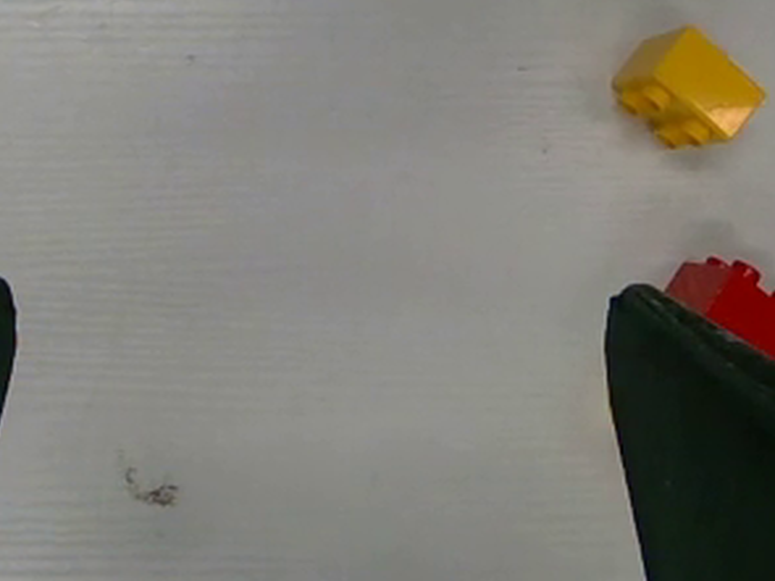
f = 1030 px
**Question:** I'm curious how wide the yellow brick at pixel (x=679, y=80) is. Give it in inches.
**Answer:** From the image, the width of the yellow brick at pixel (x=679, y=80) is estimated at 1.5in.

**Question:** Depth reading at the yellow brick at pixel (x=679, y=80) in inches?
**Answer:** The camera is separated from the yellow brick at pixel (x=679, y=80) by 11.6in.

